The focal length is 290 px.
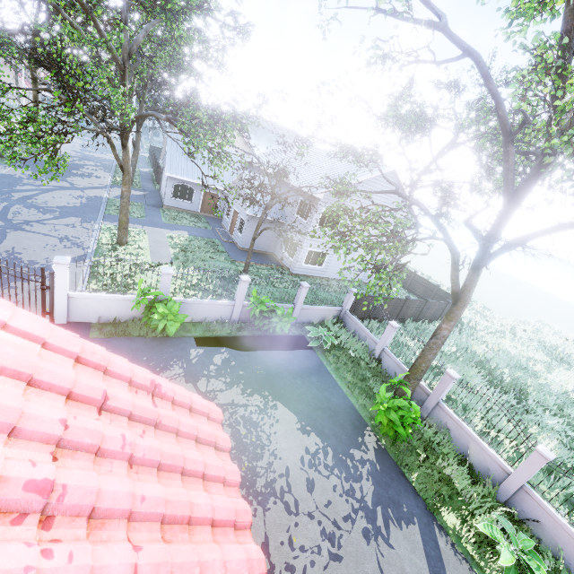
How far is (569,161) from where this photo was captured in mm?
5410

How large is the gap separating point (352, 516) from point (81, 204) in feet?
82.1

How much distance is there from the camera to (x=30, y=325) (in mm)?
3146

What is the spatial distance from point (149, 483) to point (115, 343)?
347 inches

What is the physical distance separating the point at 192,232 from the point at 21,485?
73.7ft

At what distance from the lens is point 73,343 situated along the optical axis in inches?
137

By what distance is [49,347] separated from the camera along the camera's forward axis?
127 inches

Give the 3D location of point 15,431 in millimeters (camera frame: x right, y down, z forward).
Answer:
(-2236, 1194, 2365)

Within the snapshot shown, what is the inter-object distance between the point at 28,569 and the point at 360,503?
8.54m

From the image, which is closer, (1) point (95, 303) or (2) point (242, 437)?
(2) point (242, 437)

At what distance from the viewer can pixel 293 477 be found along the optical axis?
818 centimetres

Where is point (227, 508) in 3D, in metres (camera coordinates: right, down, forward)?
(-0.77, 2.85, 3.69)

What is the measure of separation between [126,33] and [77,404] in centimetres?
1586

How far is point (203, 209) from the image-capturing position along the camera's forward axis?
2823 cm

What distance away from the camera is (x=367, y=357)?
15055mm

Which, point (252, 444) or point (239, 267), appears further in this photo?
point (239, 267)

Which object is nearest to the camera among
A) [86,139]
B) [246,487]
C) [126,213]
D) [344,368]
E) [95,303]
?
[246,487]

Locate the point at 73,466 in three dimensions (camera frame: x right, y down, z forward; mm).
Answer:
(-1908, 1610, 2570)

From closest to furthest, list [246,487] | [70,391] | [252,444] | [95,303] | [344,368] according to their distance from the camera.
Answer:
[70,391] → [246,487] → [252,444] → [95,303] → [344,368]

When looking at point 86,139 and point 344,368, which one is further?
point 86,139

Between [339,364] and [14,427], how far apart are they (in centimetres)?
1242

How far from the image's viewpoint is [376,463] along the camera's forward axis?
9.50 m

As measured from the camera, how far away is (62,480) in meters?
2.36
